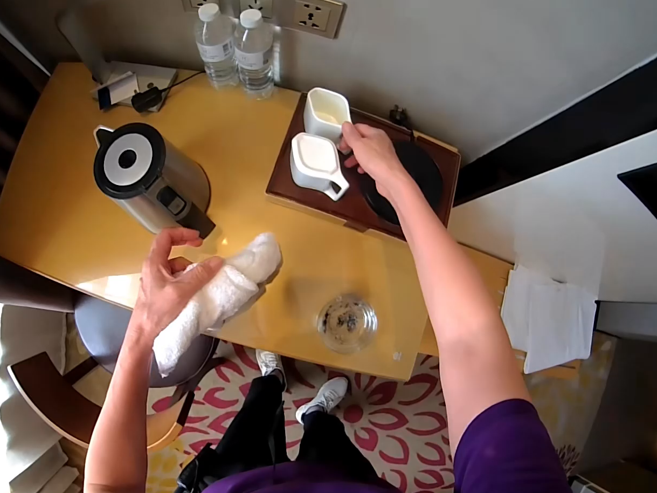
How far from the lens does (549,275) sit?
1.117 meters

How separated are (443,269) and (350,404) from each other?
1154mm

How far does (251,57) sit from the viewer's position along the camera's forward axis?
451mm

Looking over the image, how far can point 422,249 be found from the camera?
1.280 ft

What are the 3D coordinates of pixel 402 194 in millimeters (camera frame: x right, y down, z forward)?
(96, -68, 420)

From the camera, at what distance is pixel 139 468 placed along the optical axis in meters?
0.299

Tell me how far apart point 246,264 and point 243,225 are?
0.177 meters

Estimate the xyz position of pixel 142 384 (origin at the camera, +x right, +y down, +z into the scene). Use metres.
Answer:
(-0.219, 0.163, 0.323)

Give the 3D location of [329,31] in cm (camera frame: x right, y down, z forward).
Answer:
(0.8, -33.3, 43.6)

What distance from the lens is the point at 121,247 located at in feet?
2.499

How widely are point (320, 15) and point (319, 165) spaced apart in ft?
0.771

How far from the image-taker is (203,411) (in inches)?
47.50

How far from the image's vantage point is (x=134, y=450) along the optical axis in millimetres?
295

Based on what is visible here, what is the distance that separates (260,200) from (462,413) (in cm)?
47.0

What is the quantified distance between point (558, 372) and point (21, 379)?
230.3 cm

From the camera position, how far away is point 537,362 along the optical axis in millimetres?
1094

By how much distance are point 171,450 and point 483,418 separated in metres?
1.467

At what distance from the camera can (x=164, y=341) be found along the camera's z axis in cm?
33.3
